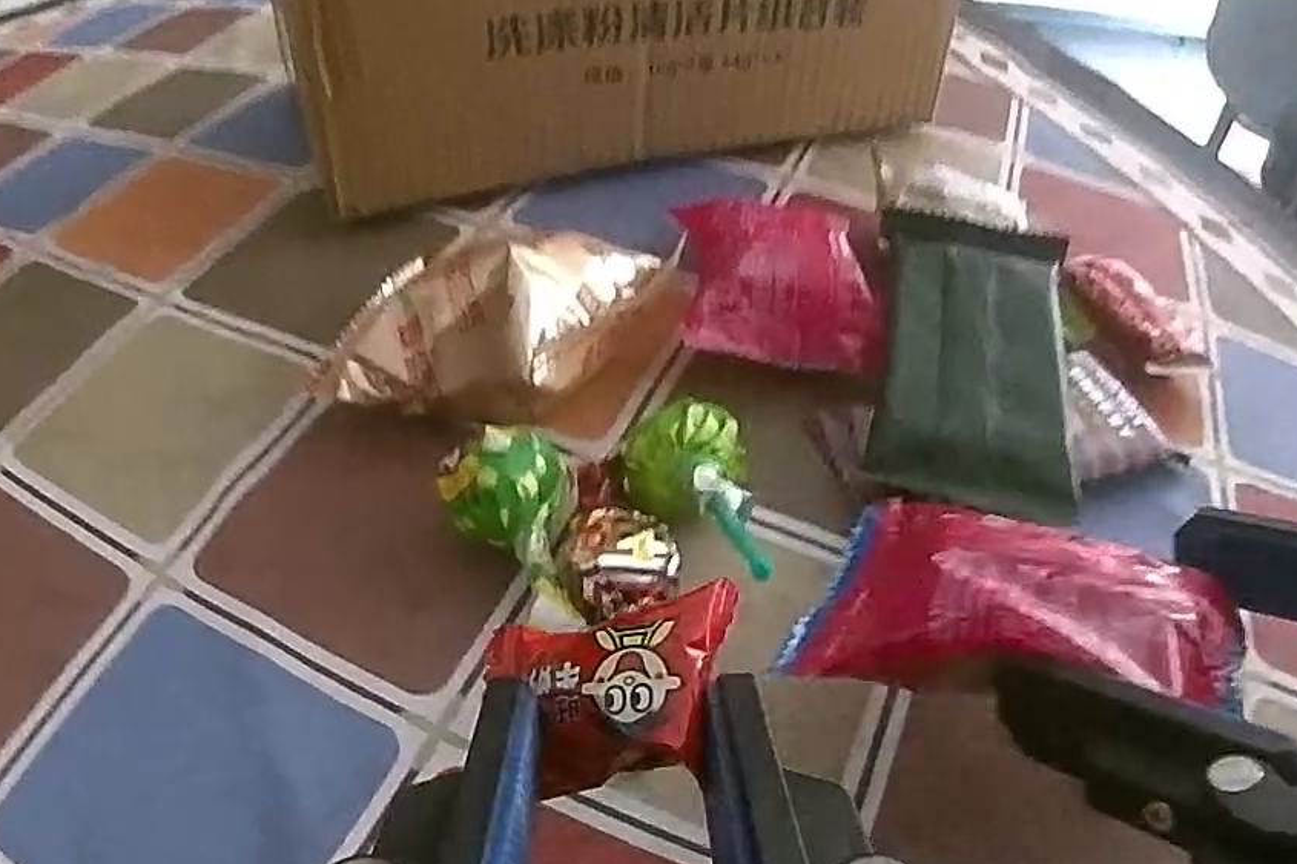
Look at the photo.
Q1. If the image were displayed upside down on a monitor, which of the small red candy @ column 623, row 689 or the foil candy @ column 623, row 551 would a viewer see further up the screen?
A1. the small red candy

Q2. Is it untrue that the small red candy @ column 623, row 689 is not left of the dark green packet @ column 969, row 375?
A2. yes

Q3. Suppose the image is rotated so its left edge becomes the top edge. Would the dark green packet @ column 969, row 375 be below or above the small red candy @ column 623, row 689?
A3. below

Q4. Sorting objects by depth in ascending order, with depth measured from the camera, which comes last, the small red candy @ column 623, row 689 or the foil candy @ column 623, row 551?
A4. the foil candy

Q5. Of the statements the small red candy @ column 623, row 689 is nearer or the foil candy @ column 623, row 551 is nearer, regarding closeness to the lens, which one is an error?
A5. the foil candy is nearer

Q6. If each object's y is its pixel distance from the top edge of the image, which is nearer zero, the foil candy @ column 623, row 551 or the small red candy @ column 623, row 689?
A6. the foil candy

